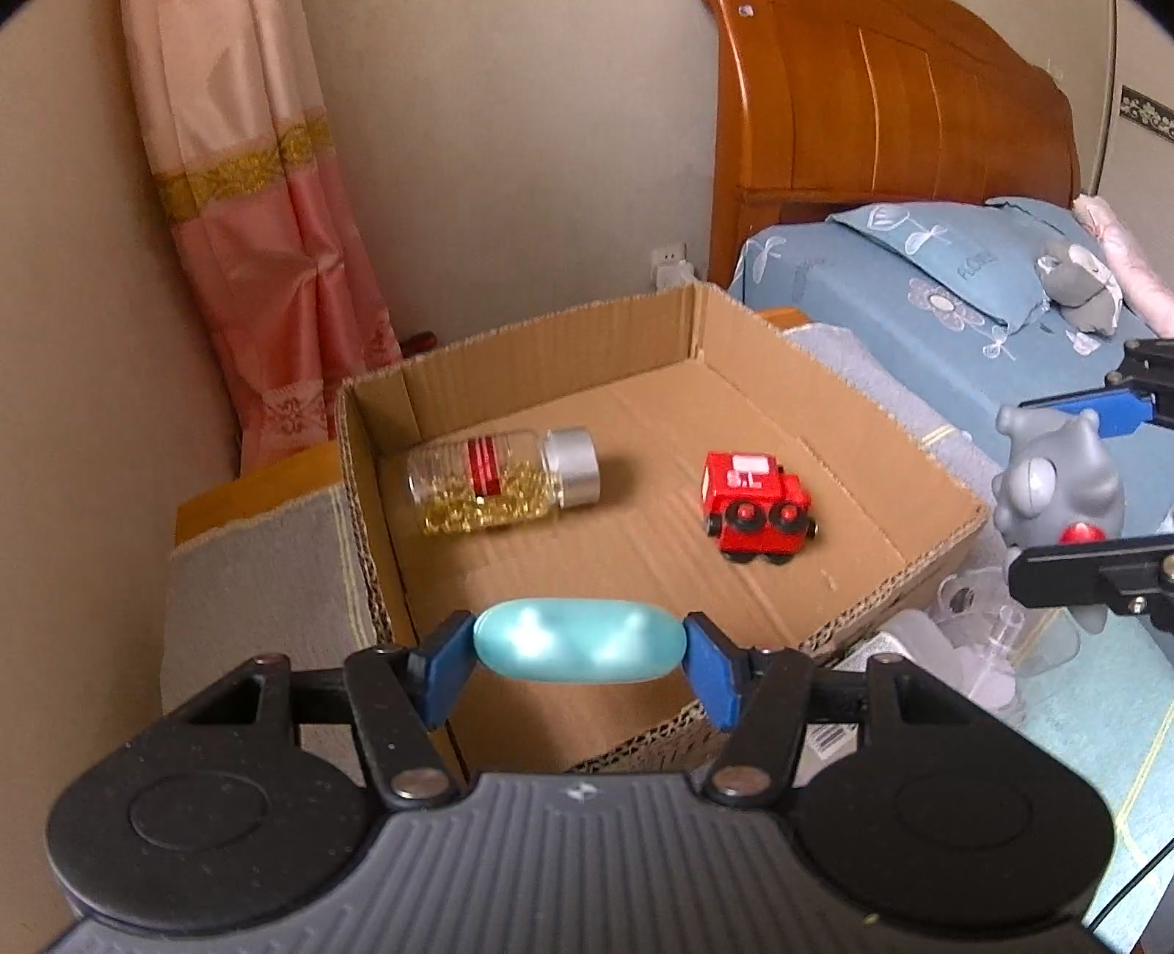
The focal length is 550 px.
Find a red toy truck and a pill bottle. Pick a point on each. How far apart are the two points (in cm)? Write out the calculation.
Red toy truck: at (756, 505), depth: about 24.6 cm
Pill bottle: at (467, 485), depth: about 25.7 cm
Difference in the image plane: about 13.6 cm
Depth difference = 25.7 - 24.6 = 1.1 cm
Total distance = sqrt(difference in the image plane^2 + depth difference^2) = sqrt(13.6^2 + 1.1^2) = 13.6 cm
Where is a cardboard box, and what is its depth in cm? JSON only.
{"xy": [674, 376], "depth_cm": 37.7}
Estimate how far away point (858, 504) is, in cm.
27.8
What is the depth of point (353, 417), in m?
0.281
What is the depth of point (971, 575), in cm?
25.2
